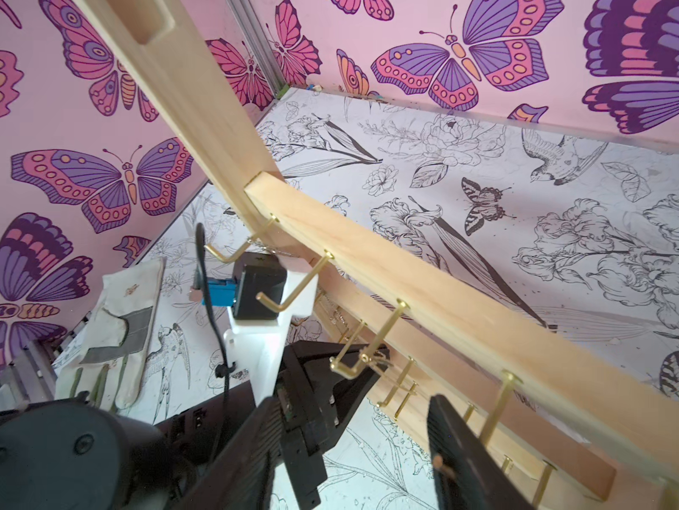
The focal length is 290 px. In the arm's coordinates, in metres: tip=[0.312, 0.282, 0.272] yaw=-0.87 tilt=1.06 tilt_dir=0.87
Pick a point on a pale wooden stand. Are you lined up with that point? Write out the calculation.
Pale wooden stand: pixel (671, 459)
Where the gripper would land, going straight down: (421, 438)
Error right in the picture ≈ 0.085 m
Error up in the picture ≈ -0.010 m
Picture right, in the arm's axes = (cos(yaw), sin(yaw)) = (cos(-0.87), sin(-0.87)) = (0.645, -0.764)
Picture up, in the arm's axes = (-sin(yaw), cos(yaw)) = (0.764, 0.645)
Move = error right · picture right + error up · picture up = 0.085 · (0.645, -0.764) + (-0.010) · (0.764, 0.645) = (0.047, -0.071) m
Target = tip + move = (0.312, 0.282) + (0.047, -0.071) = (0.359, 0.211) m
Length of the move = √(0.047² + (-0.071)²) = 0.085 m
Lined up (within 0.02 m)? 0.085 ≥ 0.02, so no
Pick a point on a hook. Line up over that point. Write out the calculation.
Hook: pixel (262, 296)
Where the gripper would land, going straight down: (421, 438)
Error right in the picture ≈ -0.061 m
Error up in the picture ≈ 0.057 m
Picture right, in the arm's axes = (cos(yaw), sin(yaw)) = (cos(-0.87), sin(-0.87)) = (0.645, -0.764)
Picture up, in the arm's axes = (-sin(yaw), cos(yaw)) = (0.764, 0.645)
Move = error right · picture right + error up · picture up = -0.061 · (0.645, -0.764) + 0.057 · (0.764, 0.645) = (0.004, 0.083) m
Target = tip + move = (0.312, 0.282) + (0.004, 0.083) = (0.316, 0.365) m
Length of the move = √(0.004² + 0.083²) = 0.083 m
Lined up before moving (within 0.02 m)? 0.083 ≥ 0.02, so no
